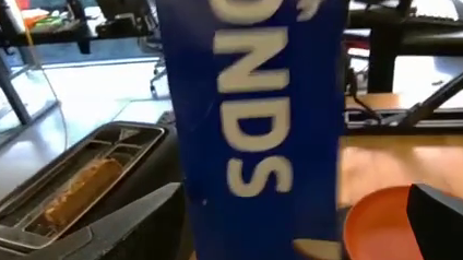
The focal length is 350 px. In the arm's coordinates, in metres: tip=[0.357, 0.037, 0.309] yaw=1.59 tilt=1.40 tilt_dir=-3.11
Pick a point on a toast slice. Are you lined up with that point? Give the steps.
Toast slice: pixel (73, 188)
Spot straight below the gripper: (294, 196)
Error right in the picture ≈ -0.196 m
Error up in the picture ≈ 0.171 m
Picture right, in the arm's axes = (cos(yaw), sin(yaw)) = (cos(1.59), sin(1.59)) = (-0.019, 1.000)
Picture up, in the arm's axes = (-sin(yaw), cos(yaw)) = (-1.000, -0.019)
Move = error right · picture right + error up · picture up = -0.196 · (-0.019, 1.000) + 0.171 · (-1.000, -0.019) = (-0.167, -0.199) m
Goal = tip + move = (0.357, 0.037) + (-0.167, -0.199) = (0.190, -0.162) m
Length of the move = √((-0.167)² + (-0.199)²) = 0.260 m
Lined up (within 0.02 m)? 0.260 ≥ 0.02, so no
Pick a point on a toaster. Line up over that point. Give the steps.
Toaster: pixel (62, 220)
Spot straight below the gripper: (294, 196)
Error right in the picture ≈ -0.201 m
Error up in the picture ≈ 0.147 m, after correcting for the viewing angle (in raw pixels, the point is below the landing spot)
Picture right, in the arm's axes = (cos(yaw), sin(yaw)) = (cos(1.59), sin(1.59)) = (-0.019, 1.000)
Picture up, in the arm's axes = (-sin(yaw), cos(yaw)) = (-1.000, -0.019)
Move = error right · picture right + error up · picture up = -0.201 · (-0.019, 1.000) + 0.147 · (-1.000, -0.019) = (-0.143, -0.204) m
Goal = tip + move = (0.357, 0.037) + (-0.143, -0.204) = (0.214, -0.167) m
Length of the move = √((-0.143)² + (-0.204)²) = 0.249 m
Already lined up (within 0.02 m)? 0.249 ≥ 0.02, so no
